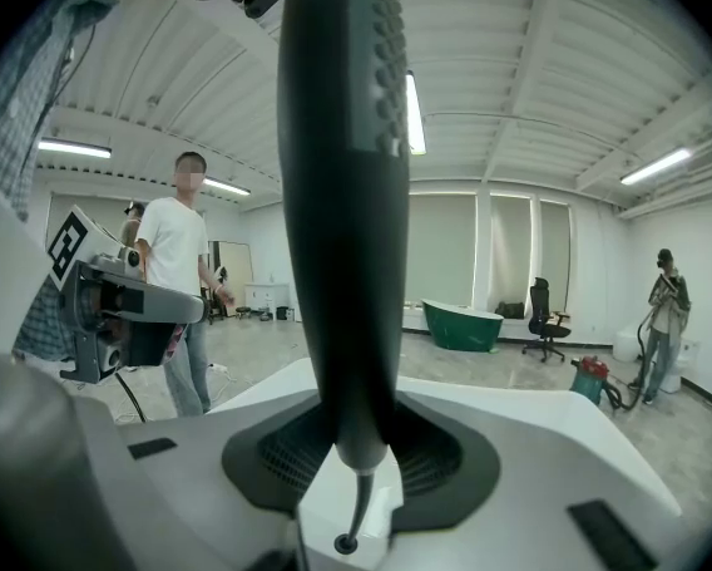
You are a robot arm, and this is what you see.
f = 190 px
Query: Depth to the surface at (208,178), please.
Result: roughly 277.2 cm
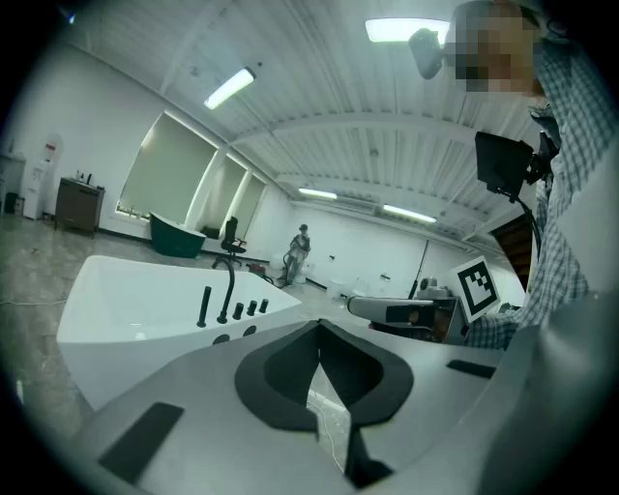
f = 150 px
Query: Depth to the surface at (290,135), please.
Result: roughly 279.2 cm
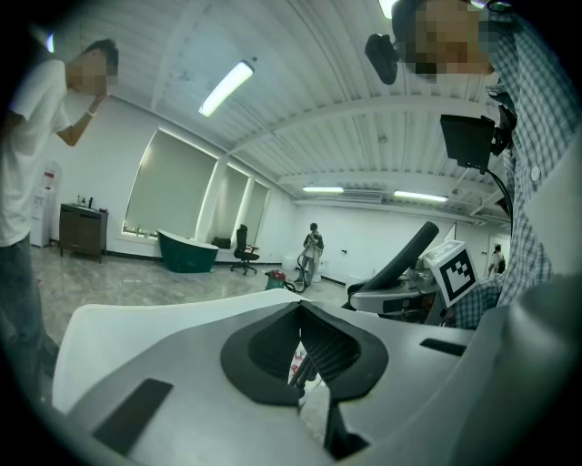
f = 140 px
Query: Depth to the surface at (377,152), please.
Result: roughly 243.8 cm
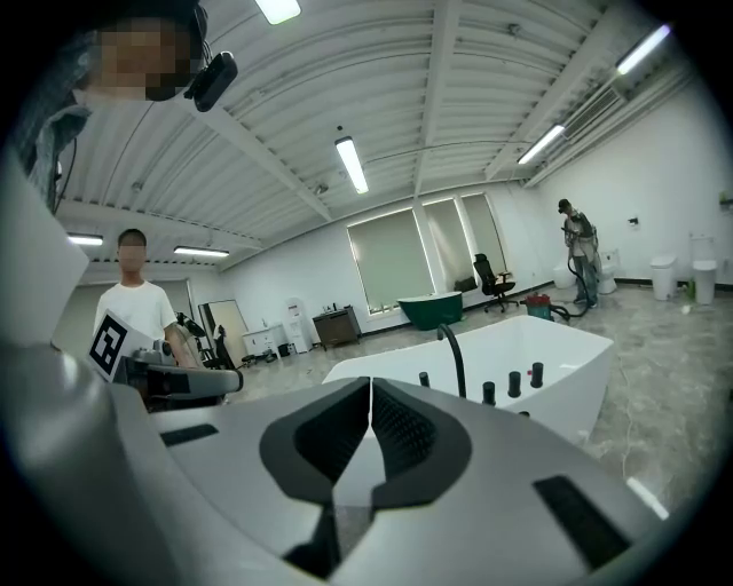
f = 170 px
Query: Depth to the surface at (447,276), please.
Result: roughly 429.9 cm
